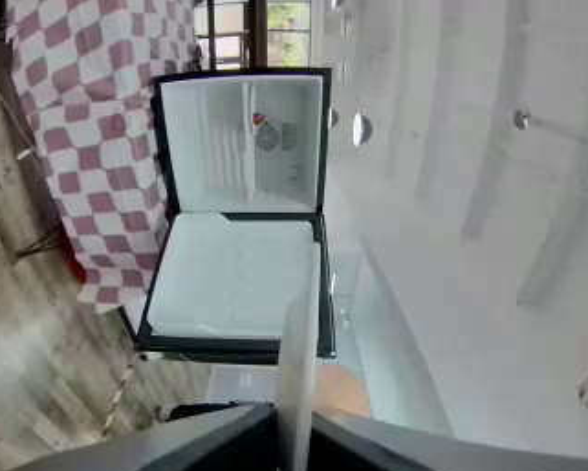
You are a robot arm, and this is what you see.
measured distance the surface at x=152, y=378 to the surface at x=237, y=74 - 93.5 inches
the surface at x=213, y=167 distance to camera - 39.0 inches
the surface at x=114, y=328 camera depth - 62.6 inches
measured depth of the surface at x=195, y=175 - 37.0 inches
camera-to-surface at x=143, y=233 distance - 29.9 inches
